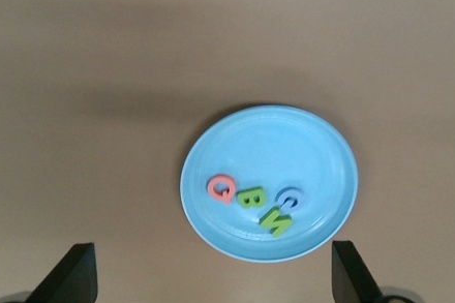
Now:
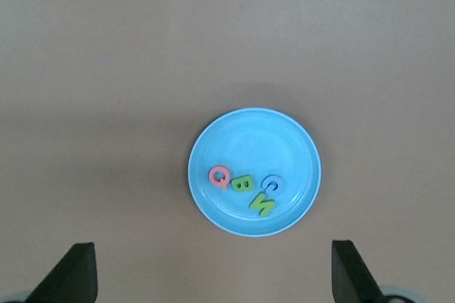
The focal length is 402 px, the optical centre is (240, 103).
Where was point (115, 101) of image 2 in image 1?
[76, 88]
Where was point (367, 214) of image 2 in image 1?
[406, 233]
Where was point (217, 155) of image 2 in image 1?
[219, 162]
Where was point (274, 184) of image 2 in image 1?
[293, 199]
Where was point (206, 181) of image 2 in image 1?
[203, 194]
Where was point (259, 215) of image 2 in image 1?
[270, 235]
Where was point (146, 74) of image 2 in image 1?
[119, 52]
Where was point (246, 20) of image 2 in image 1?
out of view
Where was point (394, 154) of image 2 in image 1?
[450, 164]
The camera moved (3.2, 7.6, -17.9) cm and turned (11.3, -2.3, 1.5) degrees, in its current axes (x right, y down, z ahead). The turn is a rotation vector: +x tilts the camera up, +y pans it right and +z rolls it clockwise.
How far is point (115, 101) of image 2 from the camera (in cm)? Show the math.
Same point in image 1: (76, 88)
Lens distortion: small
Without the rotation = (76, 88) rotated by (-11.3, 2.3, -1.5) degrees = (93, 172)
Parallax in y = 172 - 101 = 71 px
Pixels from centre = 172 - 103 = 69 px
Depth = (focal length * move down - pixels from centre * move ahead) / parallax = (402 * 7.6 - 69 * (-17.9)) / 71 = (3055.2 - (-1235.1)) / 71 = 4290.3 / 71 = 60.4 cm
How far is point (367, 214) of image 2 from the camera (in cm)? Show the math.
Same point in image 1: (406, 233)
Lens distortion: small
Without the rotation = (406, 233) rotated by (-11.3, 2.3, -1.5) degrees = (446, 326)
Parallax in y = 326 - 214 = 112 px
Pixels from centre = 326 - 103 = 223 px
Depth = (focal length * move down - pixels from centre * move ahead) / parallax = (402 * 7.6 - 223 * (-17.9)) / 112 = (3055.2 - (-3991.7)) / 112 = 7046.9 / 112 = 62.9 cm
